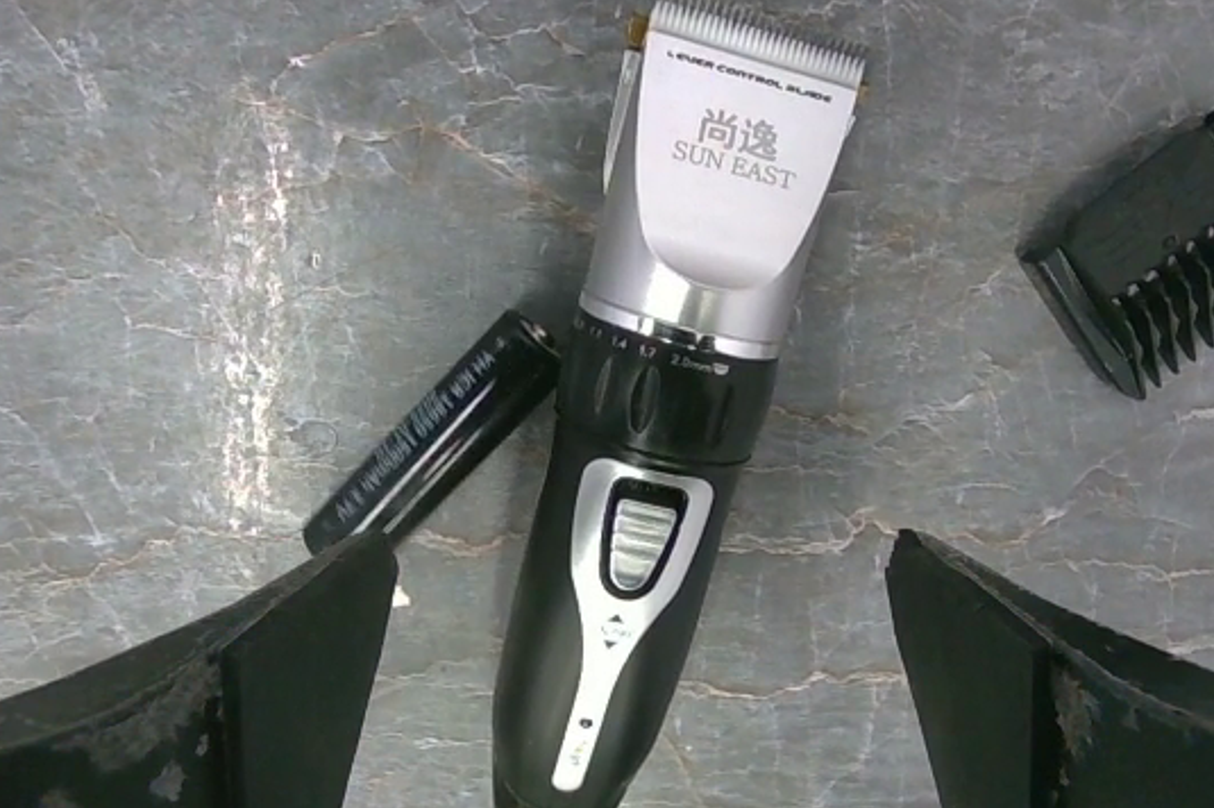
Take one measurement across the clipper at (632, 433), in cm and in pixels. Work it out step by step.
Actual span ≈ 3.6 cm
Edge pixels: (560, 417), (748, 459)
Span in pixels = √((748 − 560)² + (459 − 417)²) = 193 px
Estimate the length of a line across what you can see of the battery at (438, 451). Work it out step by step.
Actual span ≈ 1.7 cm
Edge pixels: (405, 419), (464, 476)
Span in pixels = √((464 − 405)² + (476 − 419)²) = 82 px
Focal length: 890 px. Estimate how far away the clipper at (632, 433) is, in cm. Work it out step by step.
Distance = focal length × actual span ÷ span in pixels = 890 × 3.6 ÷ 193 = 16.6 cm
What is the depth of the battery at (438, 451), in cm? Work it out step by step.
Distance = focal length × actual span ÷ span in pixels = 890 × 1.7 ÷ 82 = 18.5 cm
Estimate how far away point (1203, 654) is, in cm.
22.8
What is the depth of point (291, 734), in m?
0.108
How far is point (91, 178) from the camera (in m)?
0.175
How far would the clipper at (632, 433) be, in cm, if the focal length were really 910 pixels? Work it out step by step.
Distance = focal length × actual span ÷ span in pixels = 910 × 3.6 ÷ 193 = 17.0 cm
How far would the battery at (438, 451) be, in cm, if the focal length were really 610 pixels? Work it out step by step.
Distance = focal length × actual span ÷ span in pixels = 610 × 1.7 ÷ 82 = 12.6 cm
